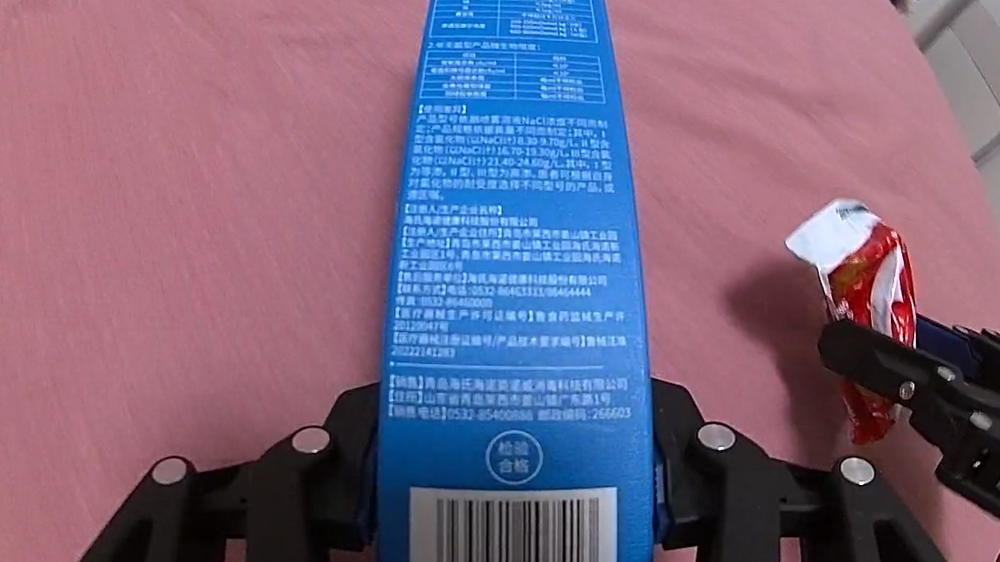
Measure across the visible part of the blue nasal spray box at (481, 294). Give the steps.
Actual size ≈ 4.2 cm
Opposite edges: (389, 294), (642, 294)
Apparent size = 642 − 389 = 253 px
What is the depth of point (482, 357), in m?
0.076
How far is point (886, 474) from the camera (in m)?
0.146
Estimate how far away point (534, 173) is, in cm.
9.1
